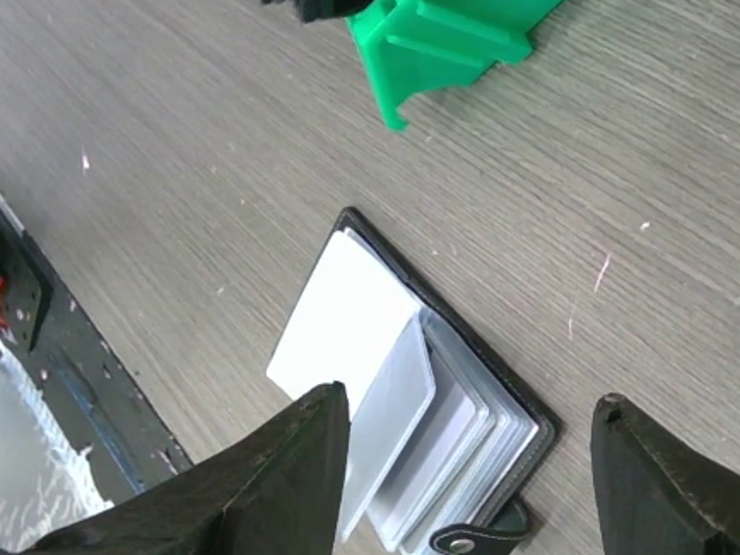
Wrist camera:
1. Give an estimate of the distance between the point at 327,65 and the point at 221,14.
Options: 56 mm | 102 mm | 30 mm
102 mm
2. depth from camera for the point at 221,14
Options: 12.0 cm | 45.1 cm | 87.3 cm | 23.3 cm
45.1 cm
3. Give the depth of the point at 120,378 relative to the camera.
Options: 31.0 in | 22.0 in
22.0 in
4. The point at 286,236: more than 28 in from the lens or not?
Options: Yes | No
No
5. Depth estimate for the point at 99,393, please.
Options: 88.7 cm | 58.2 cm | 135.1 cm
58.2 cm
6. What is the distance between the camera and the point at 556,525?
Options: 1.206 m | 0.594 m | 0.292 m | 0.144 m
0.292 m
